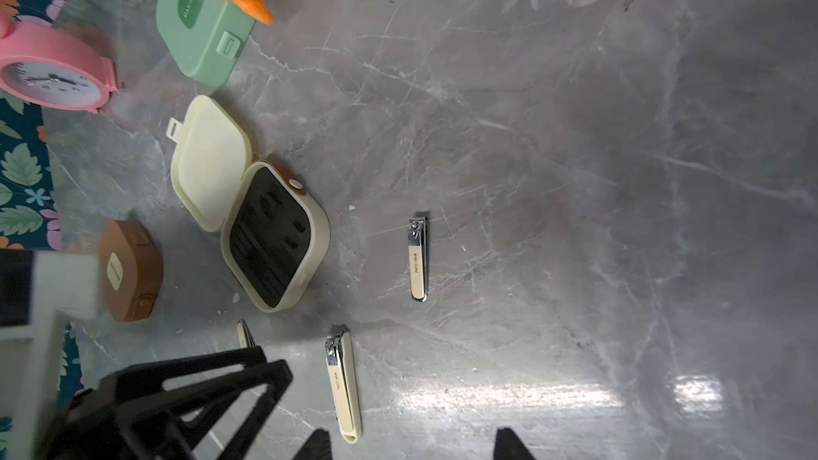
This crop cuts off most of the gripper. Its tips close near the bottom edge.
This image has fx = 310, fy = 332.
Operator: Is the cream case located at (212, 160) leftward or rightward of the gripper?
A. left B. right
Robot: A
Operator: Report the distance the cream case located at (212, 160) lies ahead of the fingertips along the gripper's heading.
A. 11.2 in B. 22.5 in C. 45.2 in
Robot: A
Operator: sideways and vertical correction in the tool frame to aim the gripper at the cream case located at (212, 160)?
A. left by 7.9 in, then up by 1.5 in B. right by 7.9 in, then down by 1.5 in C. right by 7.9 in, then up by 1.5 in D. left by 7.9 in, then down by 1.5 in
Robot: A
